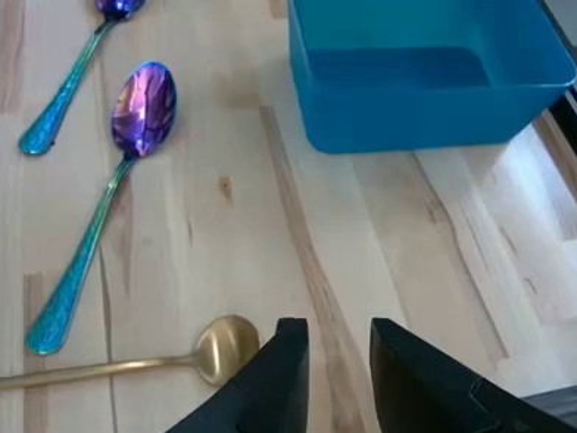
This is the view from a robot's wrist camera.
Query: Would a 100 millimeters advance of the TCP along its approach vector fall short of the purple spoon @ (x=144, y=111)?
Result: Yes
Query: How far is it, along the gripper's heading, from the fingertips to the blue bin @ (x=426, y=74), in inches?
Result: Projected onto the approach axis, the distance from the fingertips to the blue bin @ (x=426, y=74) comes to 13.1 inches.
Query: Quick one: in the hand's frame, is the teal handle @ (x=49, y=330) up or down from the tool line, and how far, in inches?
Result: The TCP, moving up or down in the gripper's frame to center on the teal handle @ (x=49, y=330), needs to go 2.9 inches down.
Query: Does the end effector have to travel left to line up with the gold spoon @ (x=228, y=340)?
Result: Yes
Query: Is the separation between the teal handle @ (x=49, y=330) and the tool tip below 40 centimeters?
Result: Yes
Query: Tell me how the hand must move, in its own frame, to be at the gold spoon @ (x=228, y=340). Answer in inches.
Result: The hand-frame displacement from the fingertips to the gold spoon @ (x=228, y=340) is 2.1 inches left, 3.2 inches down and 5.6 inches forward.
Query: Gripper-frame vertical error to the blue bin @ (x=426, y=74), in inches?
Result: In gripper coordinates, the vertical correction needed to align with the blue bin @ (x=426, y=74) is 2.4 inches up.
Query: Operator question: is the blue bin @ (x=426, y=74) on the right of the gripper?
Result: Yes
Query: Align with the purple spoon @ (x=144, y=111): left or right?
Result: The lateral correction needed for the purple spoon @ (x=144, y=111) is to the left.
